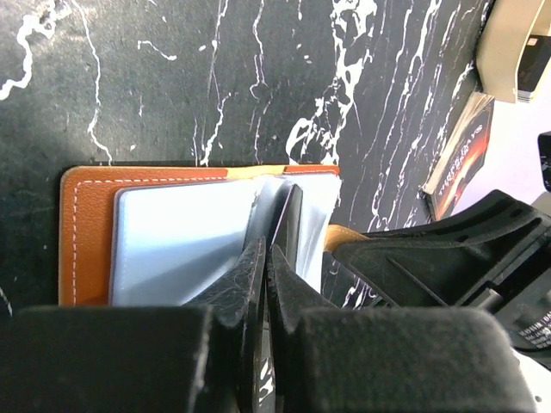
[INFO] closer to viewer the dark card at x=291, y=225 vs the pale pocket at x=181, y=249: pale pocket
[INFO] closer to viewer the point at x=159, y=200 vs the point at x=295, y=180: point at x=159, y=200
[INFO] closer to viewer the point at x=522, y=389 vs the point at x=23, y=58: point at x=522, y=389
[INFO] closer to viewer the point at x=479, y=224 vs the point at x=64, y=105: point at x=64, y=105
